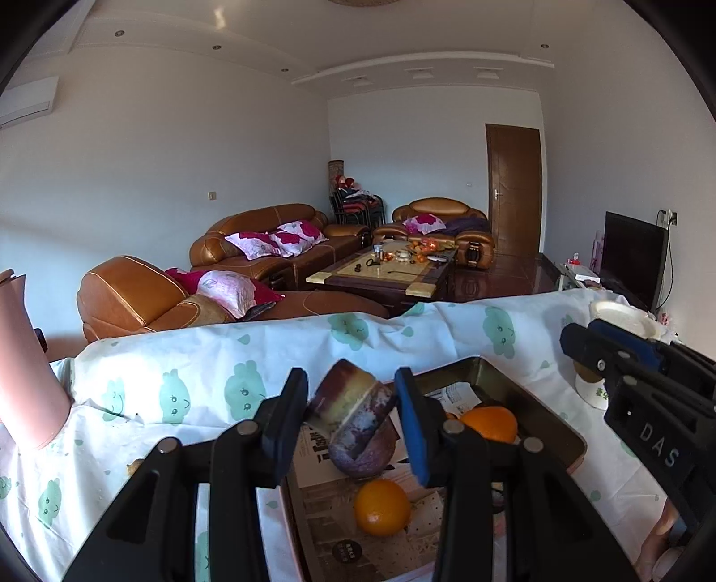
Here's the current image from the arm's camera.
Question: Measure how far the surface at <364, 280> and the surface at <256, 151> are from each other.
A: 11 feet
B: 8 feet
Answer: B: 8 feet

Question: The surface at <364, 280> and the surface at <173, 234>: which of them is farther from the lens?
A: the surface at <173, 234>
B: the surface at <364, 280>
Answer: A: the surface at <173, 234>

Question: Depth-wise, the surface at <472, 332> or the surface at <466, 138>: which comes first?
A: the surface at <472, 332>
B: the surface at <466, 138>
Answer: A: the surface at <472, 332>

